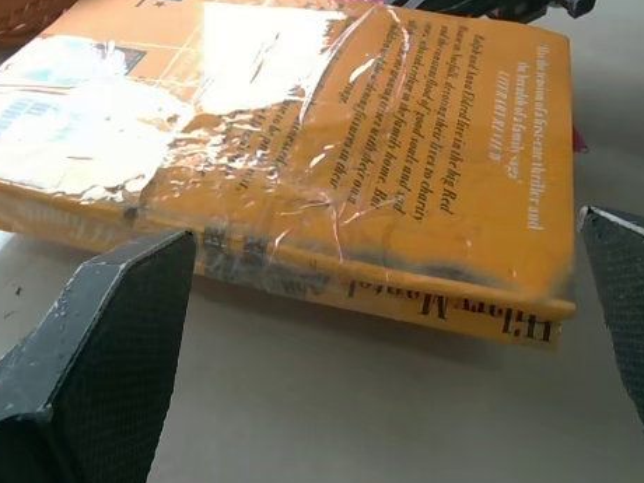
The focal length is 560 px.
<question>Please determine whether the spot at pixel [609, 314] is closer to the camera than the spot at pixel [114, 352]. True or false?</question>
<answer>false</answer>
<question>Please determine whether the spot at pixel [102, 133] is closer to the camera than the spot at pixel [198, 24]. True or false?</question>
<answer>true</answer>
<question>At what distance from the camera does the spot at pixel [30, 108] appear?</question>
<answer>0.206 m</answer>
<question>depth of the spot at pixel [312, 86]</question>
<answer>0.210 m</answer>
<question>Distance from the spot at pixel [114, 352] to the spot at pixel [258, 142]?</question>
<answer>0.131 m</answer>
